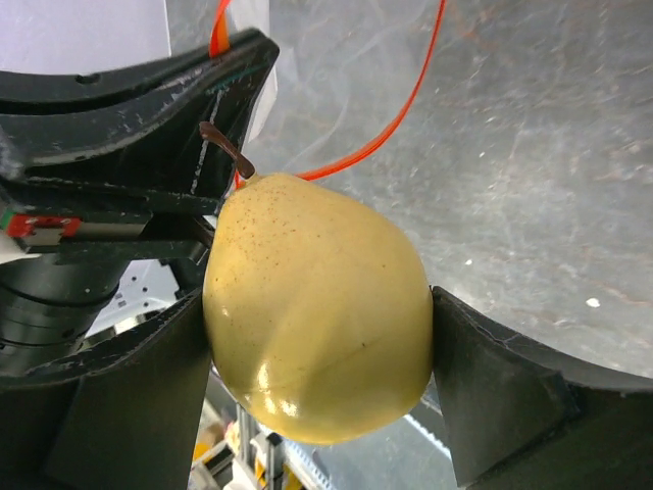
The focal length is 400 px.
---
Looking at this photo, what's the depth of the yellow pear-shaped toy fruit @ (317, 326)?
0.102 m.

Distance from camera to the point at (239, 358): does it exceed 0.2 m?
No.

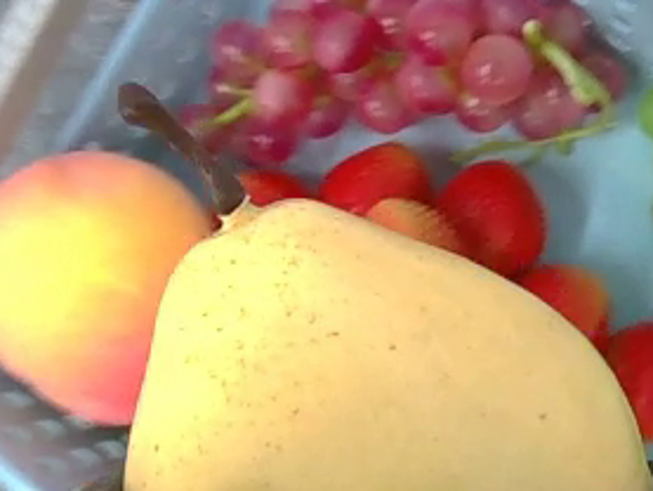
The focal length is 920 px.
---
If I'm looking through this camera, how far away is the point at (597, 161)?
0.294 m.

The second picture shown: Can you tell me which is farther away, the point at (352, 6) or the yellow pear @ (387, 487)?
The point at (352, 6).

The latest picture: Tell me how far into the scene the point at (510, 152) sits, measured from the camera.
0.298 m.

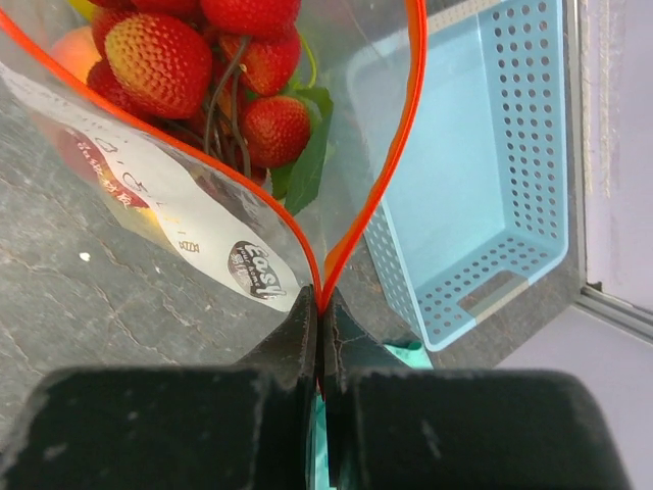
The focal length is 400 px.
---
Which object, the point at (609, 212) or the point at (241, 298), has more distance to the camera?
The point at (609, 212).

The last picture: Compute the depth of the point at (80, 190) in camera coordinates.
0.293 m.

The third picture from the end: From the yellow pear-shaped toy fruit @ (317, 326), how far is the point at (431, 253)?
0.299 m.

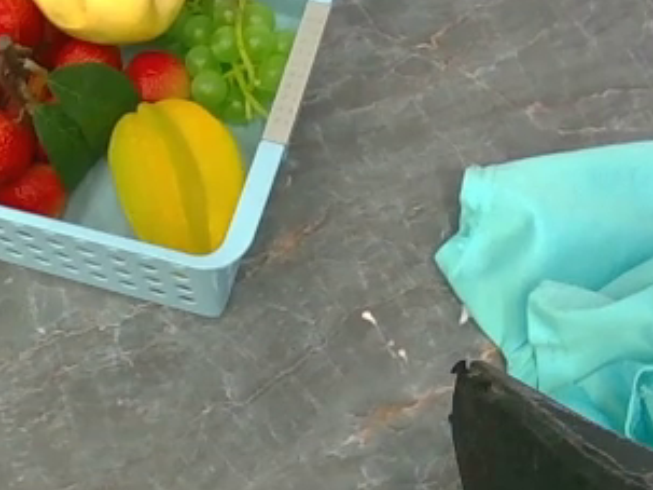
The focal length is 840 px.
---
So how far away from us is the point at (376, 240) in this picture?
0.439 m.

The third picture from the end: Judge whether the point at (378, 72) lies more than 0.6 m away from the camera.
No.

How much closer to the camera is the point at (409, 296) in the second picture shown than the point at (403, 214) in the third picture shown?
0.320 m.

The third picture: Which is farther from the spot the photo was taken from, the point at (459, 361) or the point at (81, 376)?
The point at (459, 361).

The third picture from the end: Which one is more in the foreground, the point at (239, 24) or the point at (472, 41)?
The point at (472, 41).

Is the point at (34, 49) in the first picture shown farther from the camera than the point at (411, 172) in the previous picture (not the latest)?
Yes.

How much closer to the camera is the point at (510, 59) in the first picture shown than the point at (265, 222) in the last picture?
0.168 m.

